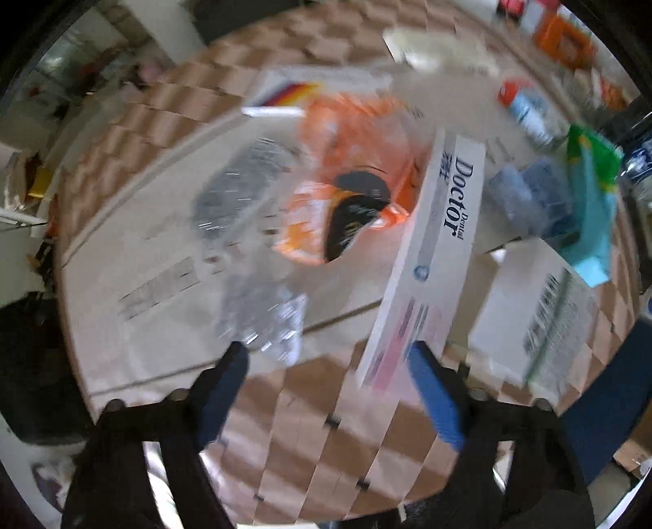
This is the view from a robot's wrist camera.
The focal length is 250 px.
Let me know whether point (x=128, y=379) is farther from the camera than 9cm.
yes
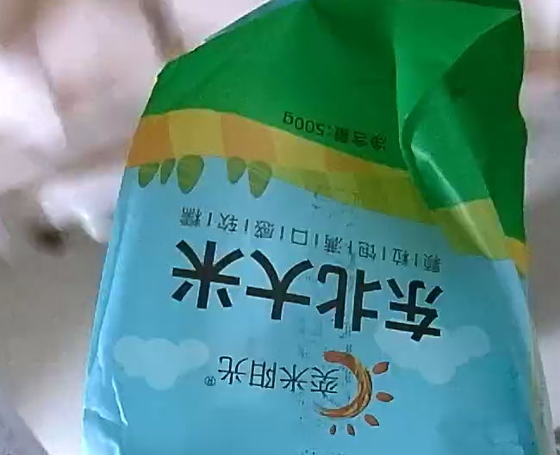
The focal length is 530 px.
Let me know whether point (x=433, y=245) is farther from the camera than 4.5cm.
yes
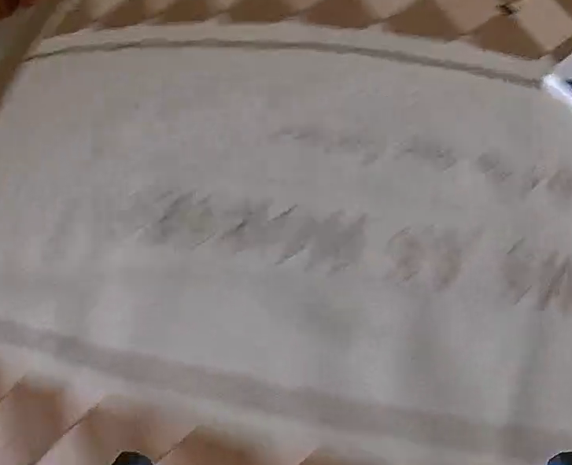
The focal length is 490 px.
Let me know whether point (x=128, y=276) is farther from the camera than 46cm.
no
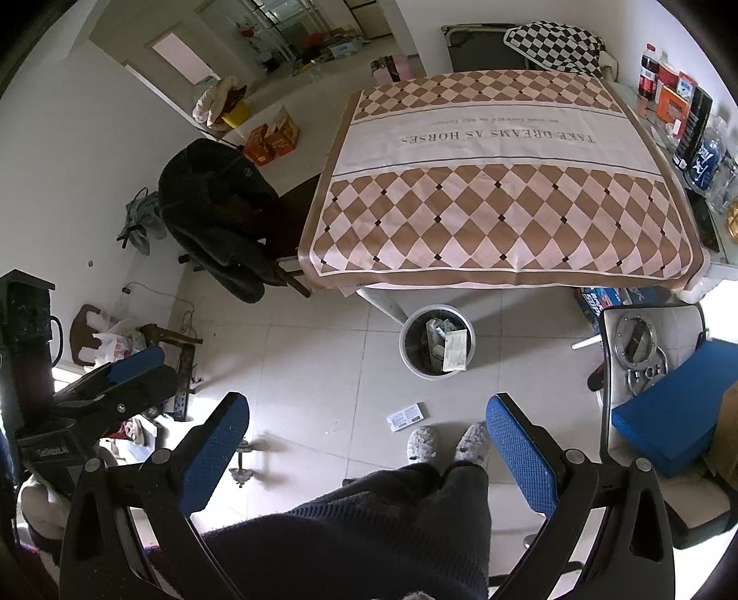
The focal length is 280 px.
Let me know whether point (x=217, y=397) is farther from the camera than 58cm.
yes
